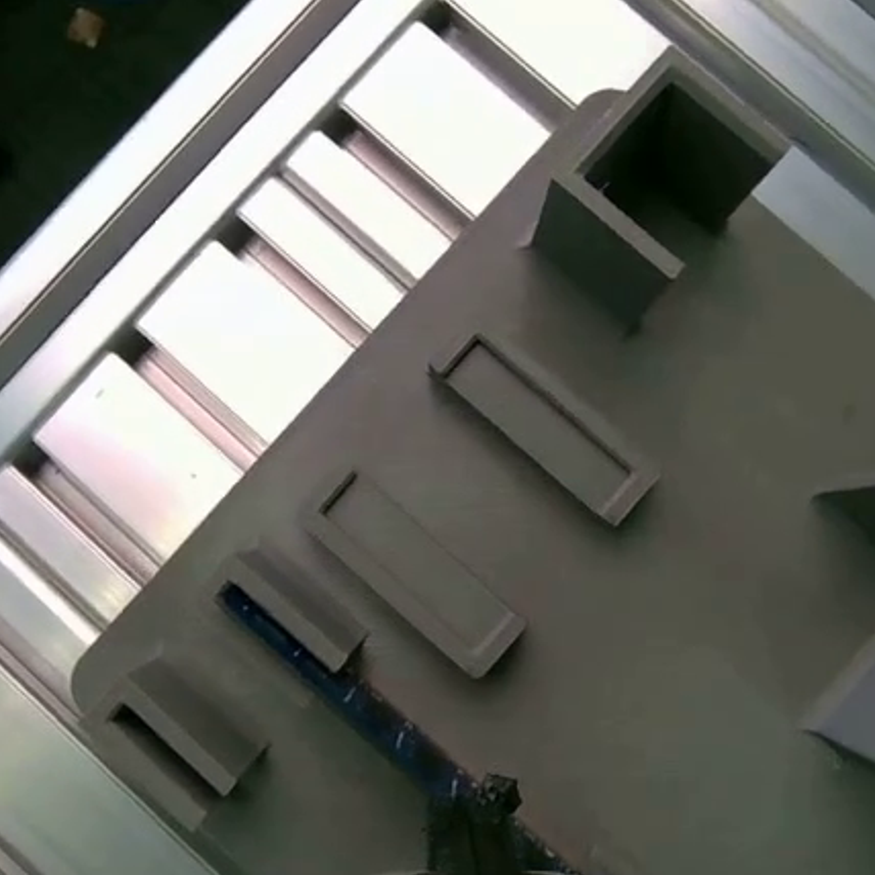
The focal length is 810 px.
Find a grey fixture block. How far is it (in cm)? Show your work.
Location: (356, 522)
Endpoints: (326, 494), (502, 652)
Size in the image = √((502 − 326)² + (652 − 494)²) = 237 px
True size ≈ 5.5 cm
Depth = focal length × true size / size in the image = 810 × 5.5 / 237 = 18.8 cm
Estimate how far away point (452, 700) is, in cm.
19.8
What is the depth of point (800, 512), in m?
0.20
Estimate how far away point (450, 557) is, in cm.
19.0
